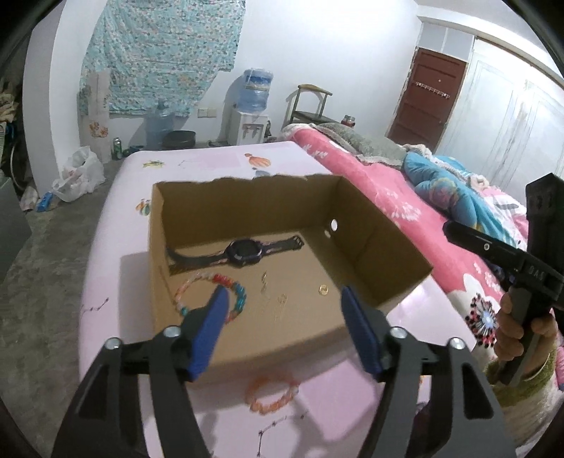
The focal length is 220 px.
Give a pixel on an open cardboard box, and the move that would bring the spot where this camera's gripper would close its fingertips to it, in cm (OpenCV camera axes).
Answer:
[369,247], offset (13.7, -2.0, 18.9)

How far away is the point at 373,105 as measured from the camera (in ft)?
7.664

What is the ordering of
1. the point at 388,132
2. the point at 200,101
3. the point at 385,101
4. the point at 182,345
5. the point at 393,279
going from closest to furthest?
the point at 182,345, the point at 393,279, the point at 200,101, the point at 385,101, the point at 388,132

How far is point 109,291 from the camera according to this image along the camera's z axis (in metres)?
0.222

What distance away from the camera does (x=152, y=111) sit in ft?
4.335

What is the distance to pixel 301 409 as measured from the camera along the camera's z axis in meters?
0.182

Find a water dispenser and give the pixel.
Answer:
(251, 109)

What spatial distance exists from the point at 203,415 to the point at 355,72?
288.9 centimetres

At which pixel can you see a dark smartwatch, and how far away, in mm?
(244, 249), 313 mm

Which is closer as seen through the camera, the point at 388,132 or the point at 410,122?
the point at 410,122

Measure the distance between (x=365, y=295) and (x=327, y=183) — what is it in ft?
0.633

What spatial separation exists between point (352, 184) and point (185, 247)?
0.282 m

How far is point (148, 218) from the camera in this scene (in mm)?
336

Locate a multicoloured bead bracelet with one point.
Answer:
(229, 284)

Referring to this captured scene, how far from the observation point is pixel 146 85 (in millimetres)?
1185

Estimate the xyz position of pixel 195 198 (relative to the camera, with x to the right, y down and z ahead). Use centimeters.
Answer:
(-11.4, -5.1, 26.5)

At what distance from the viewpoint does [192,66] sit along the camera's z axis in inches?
49.98

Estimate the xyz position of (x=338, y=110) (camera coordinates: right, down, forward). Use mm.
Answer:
(675, -1518, 2220)

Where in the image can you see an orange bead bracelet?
(270, 393)

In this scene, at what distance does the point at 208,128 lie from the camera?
1775mm

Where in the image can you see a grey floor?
[42, 264]

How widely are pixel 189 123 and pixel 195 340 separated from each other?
2074 mm

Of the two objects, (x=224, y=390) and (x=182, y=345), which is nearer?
(x=182, y=345)
